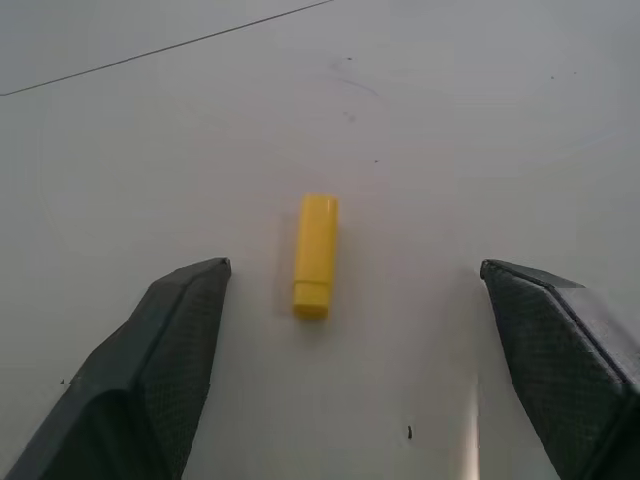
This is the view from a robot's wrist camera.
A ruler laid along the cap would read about 32 millimeters.
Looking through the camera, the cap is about 96 millimeters away.
